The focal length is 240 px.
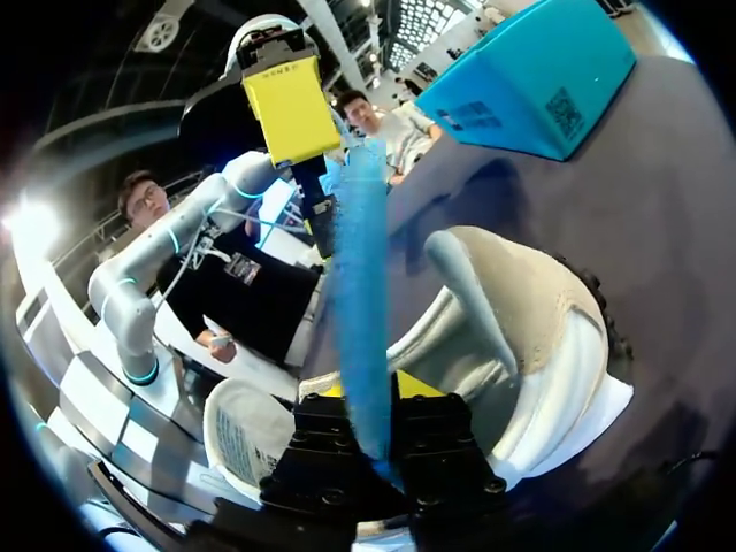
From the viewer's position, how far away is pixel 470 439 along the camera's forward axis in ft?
0.202

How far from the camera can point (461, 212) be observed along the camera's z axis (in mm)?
318

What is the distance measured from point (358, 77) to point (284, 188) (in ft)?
20.602

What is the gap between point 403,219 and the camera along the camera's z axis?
523mm

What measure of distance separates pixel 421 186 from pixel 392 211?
120mm

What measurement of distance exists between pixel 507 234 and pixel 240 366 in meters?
3.296

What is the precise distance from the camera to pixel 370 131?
1.315 metres

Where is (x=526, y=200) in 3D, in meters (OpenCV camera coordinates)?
(0.149, -0.086, 0.213)

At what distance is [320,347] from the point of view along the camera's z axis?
0.535 meters

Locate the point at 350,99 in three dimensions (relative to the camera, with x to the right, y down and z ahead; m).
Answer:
(-0.211, -1.135, 1.175)

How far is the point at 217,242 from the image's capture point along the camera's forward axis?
2.525 feet

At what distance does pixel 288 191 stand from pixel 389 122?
3.138 feet

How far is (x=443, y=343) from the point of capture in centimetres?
11.8

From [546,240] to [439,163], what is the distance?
1.371ft

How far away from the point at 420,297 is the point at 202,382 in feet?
8.890

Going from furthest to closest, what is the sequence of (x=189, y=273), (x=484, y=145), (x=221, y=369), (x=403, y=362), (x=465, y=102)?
(x=221, y=369) > (x=189, y=273) > (x=484, y=145) > (x=465, y=102) > (x=403, y=362)

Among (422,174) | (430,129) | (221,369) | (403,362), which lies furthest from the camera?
(221,369)

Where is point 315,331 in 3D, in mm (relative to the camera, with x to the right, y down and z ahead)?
(-191, 136, 646)

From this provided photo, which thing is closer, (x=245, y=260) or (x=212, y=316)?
(x=212, y=316)

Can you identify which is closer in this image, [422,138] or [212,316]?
[212,316]

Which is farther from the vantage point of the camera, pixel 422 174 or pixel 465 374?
pixel 422 174

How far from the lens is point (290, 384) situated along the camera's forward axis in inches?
115.65

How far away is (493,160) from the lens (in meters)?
0.308
